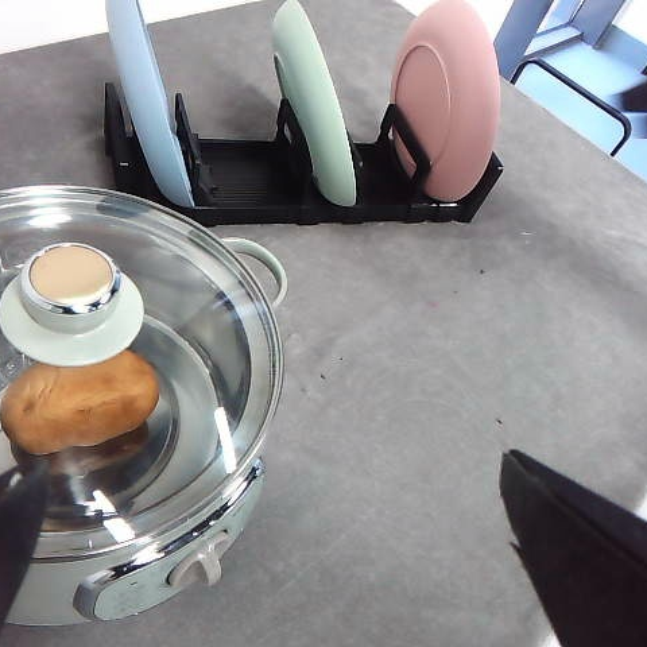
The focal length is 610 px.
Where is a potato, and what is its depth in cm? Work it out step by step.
Position in the image: (58, 407)
Opposite edges: (0, 415), (158, 391)
Span in pixels = sqrt((158 - 0)^2 + (415 - 391)^2) = 160 px
Actual span: about 9.4 cm
Distance = focal length * actual span / span in pixels = 610 * 9.4 / 160 = 35.8 cm
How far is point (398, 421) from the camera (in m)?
0.53
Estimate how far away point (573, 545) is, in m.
0.09
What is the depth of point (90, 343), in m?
0.31
